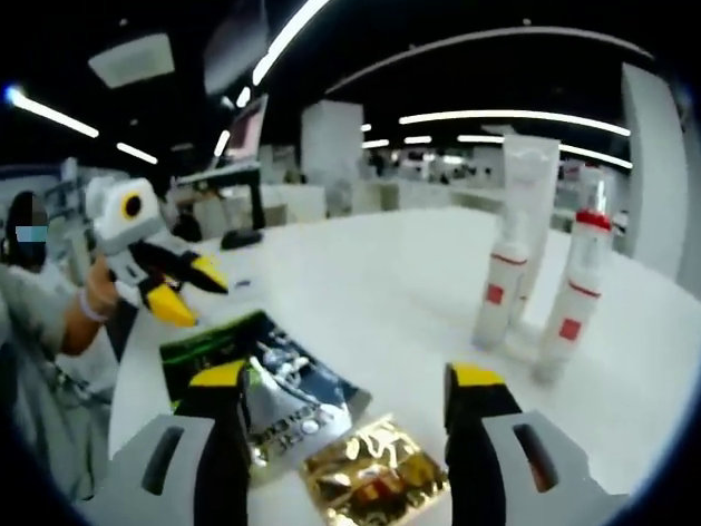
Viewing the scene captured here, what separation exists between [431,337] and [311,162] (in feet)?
15.34

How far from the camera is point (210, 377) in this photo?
0.09 metres

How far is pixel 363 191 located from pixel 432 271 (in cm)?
347.2

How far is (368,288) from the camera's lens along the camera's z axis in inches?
11.82

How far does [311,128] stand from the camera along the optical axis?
4.15 metres

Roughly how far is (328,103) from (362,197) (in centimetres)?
220.3

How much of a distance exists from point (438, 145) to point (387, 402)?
211.93 inches

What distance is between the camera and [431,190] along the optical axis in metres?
2.62

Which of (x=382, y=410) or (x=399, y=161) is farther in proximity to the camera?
(x=399, y=161)

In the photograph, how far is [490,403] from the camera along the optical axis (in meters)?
0.06

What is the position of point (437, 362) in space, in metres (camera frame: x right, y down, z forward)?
(0.072, 0.083, 0.175)

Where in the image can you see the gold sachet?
[373, 477]

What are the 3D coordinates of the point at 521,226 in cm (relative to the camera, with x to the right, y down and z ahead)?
(12.7, -2.7, 14.1)

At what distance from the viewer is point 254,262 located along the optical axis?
38.6 centimetres

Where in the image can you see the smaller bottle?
[498,295]

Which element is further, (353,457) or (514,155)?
(514,155)

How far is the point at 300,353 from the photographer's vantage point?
181 mm

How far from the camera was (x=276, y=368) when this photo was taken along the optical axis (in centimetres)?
16.5

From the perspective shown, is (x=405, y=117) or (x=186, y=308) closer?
(x=186, y=308)

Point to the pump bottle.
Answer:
(570, 309)
